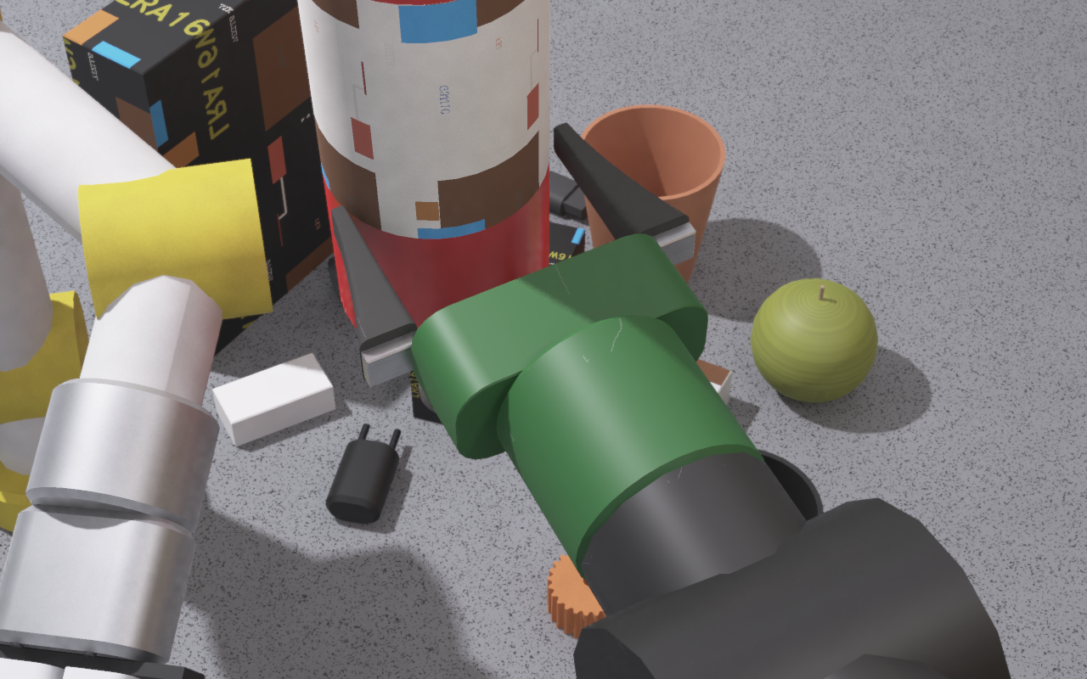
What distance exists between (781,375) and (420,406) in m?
0.21

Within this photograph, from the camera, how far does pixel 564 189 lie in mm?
1201

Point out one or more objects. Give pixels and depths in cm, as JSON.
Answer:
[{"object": "plug", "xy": [363, 479], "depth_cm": 102.0}, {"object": "box", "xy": [273, 399], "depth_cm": 106.3}]

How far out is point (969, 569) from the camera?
100.5cm

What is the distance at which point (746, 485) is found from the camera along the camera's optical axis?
56.9cm

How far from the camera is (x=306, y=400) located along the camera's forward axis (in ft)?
3.50

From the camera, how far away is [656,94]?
51.08 inches

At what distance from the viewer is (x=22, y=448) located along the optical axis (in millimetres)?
989

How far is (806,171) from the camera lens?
4.067 ft

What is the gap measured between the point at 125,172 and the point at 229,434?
343 millimetres

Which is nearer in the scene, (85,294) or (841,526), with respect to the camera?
(841,526)

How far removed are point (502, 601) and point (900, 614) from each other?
1.583ft

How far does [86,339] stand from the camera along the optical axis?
1.00 m

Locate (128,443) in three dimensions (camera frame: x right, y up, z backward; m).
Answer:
(-0.161, -0.040, -0.704)

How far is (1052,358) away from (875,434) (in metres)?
0.13

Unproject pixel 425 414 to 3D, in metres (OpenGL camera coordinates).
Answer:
(-0.070, -0.045, -1.076)

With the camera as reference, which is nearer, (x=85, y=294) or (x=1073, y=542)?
(x=1073, y=542)
